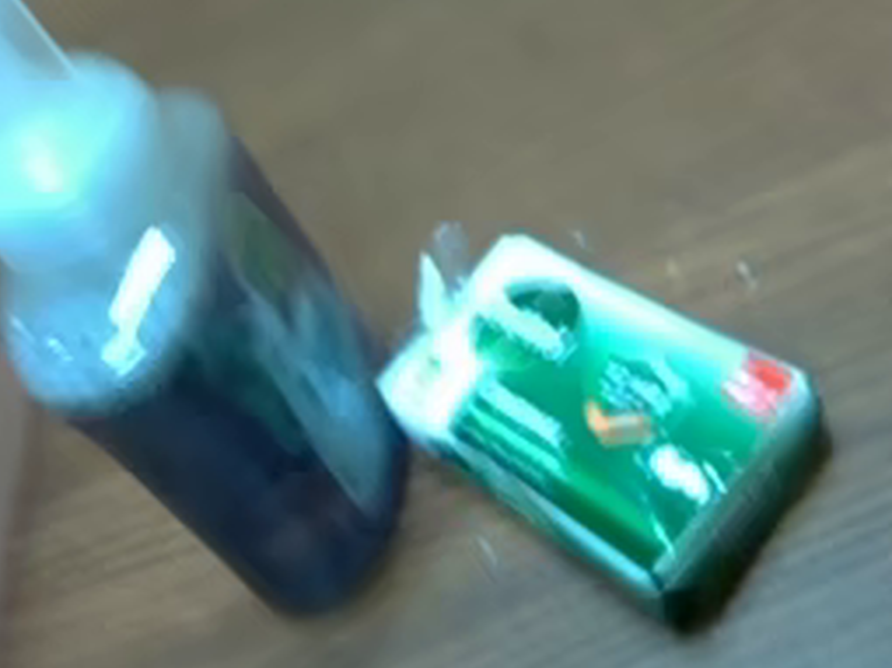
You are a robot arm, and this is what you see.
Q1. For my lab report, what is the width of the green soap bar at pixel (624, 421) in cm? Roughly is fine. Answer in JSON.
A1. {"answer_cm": 5}

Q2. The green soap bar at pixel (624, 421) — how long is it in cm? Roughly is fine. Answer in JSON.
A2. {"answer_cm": 9}

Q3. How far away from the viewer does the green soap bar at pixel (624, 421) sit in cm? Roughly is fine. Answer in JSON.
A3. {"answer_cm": 24}

